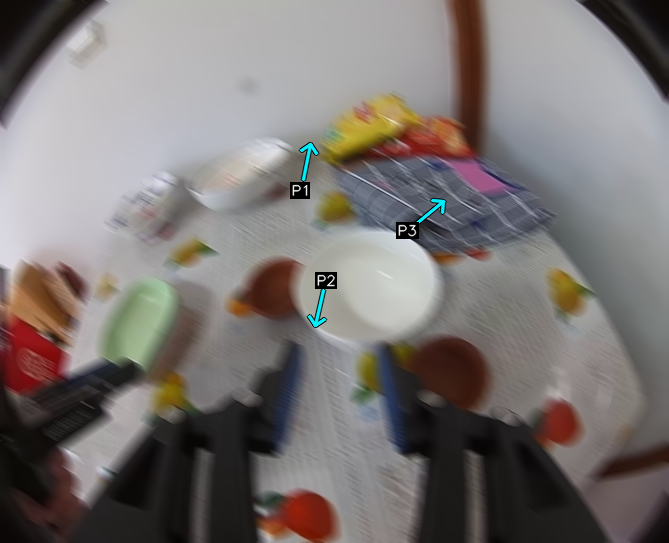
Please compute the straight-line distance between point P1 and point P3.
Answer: 347 mm
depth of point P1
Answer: 512 mm
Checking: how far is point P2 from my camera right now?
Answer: 194 mm
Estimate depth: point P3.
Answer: 316 mm
